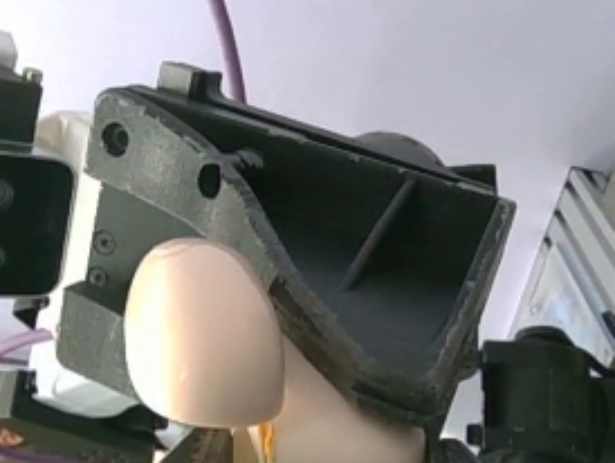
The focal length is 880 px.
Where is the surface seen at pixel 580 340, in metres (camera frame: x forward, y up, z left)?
(0.731, -0.092, -0.231)

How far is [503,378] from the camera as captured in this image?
514mm

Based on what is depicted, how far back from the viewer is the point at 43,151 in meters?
0.244

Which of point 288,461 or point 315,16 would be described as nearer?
point 288,461

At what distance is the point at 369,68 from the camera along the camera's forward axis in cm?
75.3

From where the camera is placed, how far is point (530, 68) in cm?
75.3

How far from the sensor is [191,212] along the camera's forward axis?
19.4 centimetres

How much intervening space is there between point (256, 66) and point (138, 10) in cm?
10.4

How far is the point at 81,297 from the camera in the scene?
9.06 inches

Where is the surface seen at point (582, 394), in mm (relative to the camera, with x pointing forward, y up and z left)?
(519, -99, -167)

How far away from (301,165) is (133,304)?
7.6 cm

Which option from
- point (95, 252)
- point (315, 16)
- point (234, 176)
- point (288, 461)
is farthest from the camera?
point (315, 16)

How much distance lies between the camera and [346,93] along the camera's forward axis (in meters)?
0.766

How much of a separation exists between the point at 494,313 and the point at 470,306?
2.430 ft

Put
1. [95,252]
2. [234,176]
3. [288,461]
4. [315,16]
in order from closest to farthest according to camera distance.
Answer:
[288,461] < [234,176] < [95,252] < [315,16]

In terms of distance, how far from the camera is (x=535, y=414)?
50.2 centimetres

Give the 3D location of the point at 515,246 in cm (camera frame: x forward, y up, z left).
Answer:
(84.8, -1.5, -20.1)

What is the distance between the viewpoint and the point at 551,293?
2.651ft

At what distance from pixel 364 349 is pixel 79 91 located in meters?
0.656

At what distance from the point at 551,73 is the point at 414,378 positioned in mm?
670

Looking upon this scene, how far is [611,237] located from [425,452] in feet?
2.032

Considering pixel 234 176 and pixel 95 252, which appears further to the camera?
pixel 95 252
